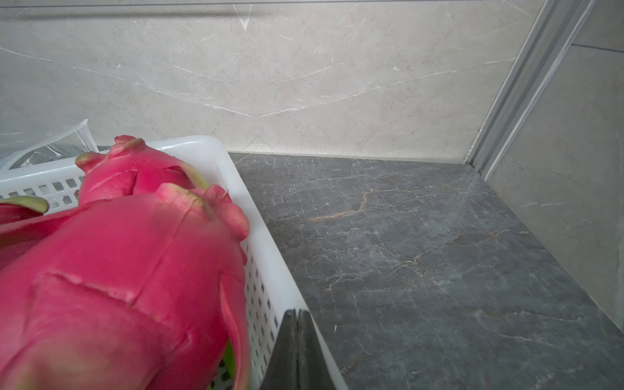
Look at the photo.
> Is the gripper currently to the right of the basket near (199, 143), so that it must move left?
yes
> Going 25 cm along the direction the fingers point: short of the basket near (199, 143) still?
no
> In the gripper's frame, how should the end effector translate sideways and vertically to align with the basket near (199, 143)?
9.8 cm left, 3.6 cm up
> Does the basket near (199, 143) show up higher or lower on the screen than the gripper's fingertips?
higher
